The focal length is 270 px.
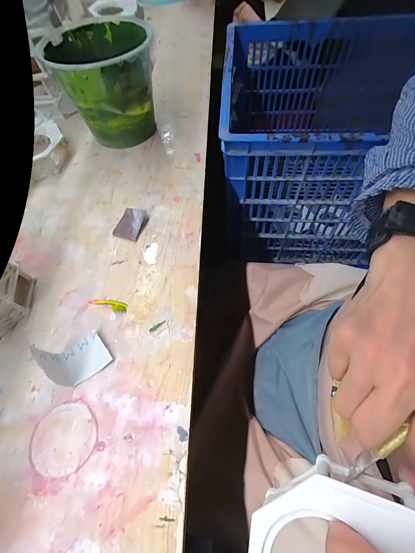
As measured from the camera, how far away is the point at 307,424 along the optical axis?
34.6 centimetres

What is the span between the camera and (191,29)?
0.674 meters

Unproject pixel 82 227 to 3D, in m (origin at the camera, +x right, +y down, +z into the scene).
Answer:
(-0.186, -0.072, 0.395)

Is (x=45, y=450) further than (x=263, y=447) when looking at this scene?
No

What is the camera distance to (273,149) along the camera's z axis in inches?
18.51

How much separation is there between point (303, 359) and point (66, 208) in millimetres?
425

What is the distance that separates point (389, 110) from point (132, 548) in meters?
1.152

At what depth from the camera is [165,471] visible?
0.801 ft

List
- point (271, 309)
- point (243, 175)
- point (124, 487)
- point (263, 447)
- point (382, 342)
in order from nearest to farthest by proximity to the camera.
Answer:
point (382, 342) < point (124, 487) < point (263, 447) < point (271, 309) < point (243, 175)

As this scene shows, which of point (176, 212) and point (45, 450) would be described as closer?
point (45, 450)

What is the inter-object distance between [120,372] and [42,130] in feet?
1.413

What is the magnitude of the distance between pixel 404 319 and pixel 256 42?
83.6cm

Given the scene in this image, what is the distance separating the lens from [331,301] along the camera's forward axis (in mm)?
432

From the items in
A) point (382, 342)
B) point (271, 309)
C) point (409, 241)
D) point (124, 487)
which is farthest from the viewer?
point (271, 309)

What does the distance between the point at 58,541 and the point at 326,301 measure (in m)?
0.426

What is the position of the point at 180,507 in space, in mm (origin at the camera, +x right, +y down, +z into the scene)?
(-23, 201, 232)

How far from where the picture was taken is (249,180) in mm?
543

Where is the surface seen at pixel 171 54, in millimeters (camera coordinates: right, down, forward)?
(-90, -558, 672)

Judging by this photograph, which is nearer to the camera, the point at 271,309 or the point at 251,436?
the point at 251,436

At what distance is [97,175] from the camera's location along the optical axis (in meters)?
0.454

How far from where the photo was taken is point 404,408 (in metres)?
0.148

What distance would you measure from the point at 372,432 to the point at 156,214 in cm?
34.8

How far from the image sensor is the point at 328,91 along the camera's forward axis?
2.633 ft
